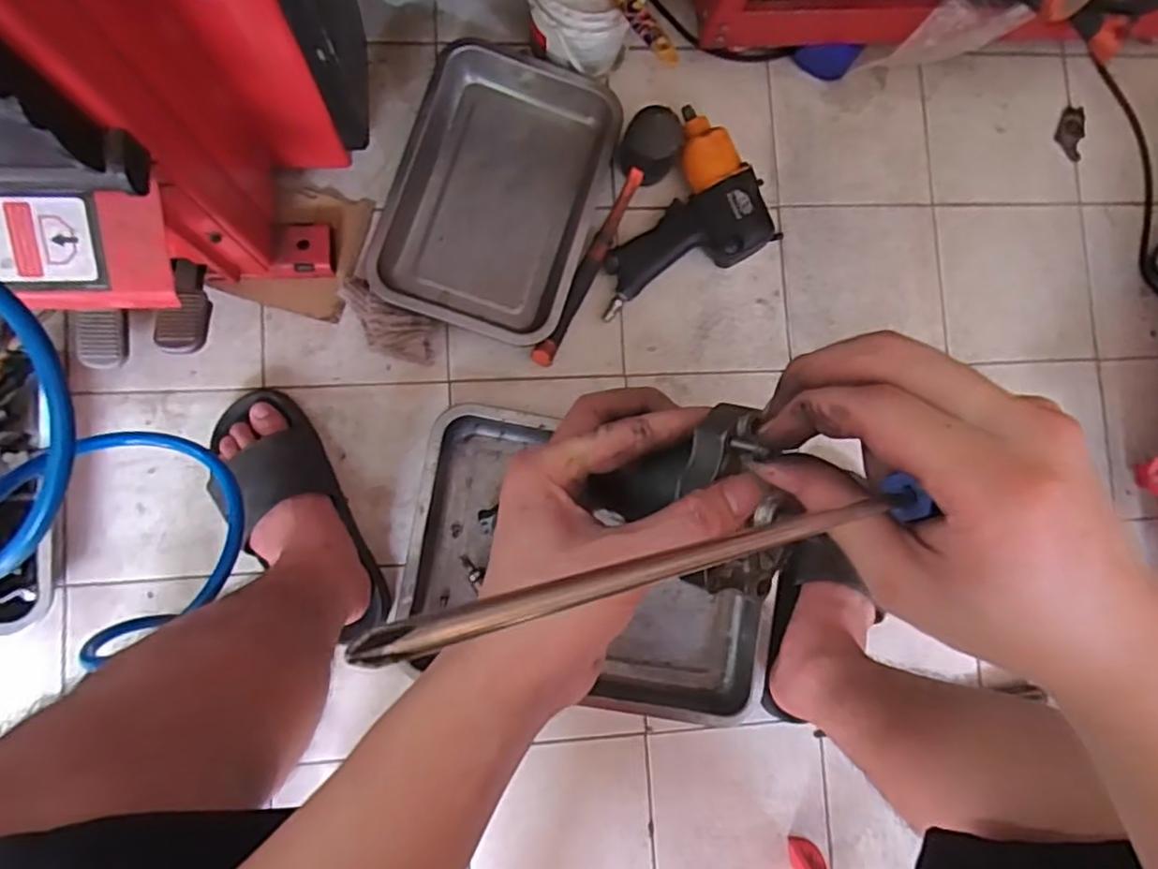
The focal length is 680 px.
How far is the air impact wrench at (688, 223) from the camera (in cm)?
77.7
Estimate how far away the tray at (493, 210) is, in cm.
77.0
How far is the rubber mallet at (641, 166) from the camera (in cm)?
75.3
